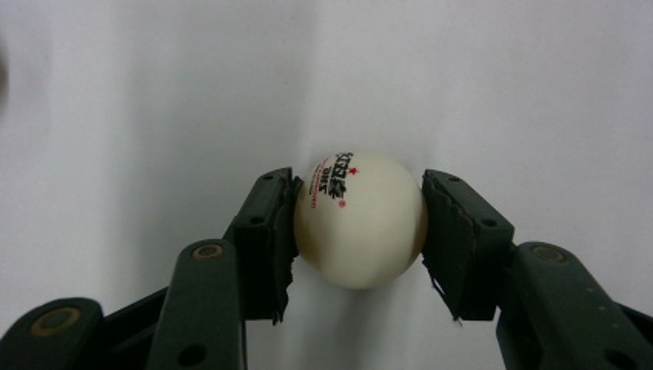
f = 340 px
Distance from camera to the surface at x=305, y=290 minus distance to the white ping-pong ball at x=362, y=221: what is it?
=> 53 millimeters
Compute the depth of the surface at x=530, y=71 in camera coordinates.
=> 113 millimeters
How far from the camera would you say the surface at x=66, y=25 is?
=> 116 millimeters
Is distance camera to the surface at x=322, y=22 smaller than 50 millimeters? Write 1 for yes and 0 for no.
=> 0
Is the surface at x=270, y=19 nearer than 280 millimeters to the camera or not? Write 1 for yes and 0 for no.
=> 1
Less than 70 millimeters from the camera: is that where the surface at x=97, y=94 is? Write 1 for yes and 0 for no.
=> 0
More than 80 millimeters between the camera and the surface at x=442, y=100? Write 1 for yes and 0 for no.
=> 1
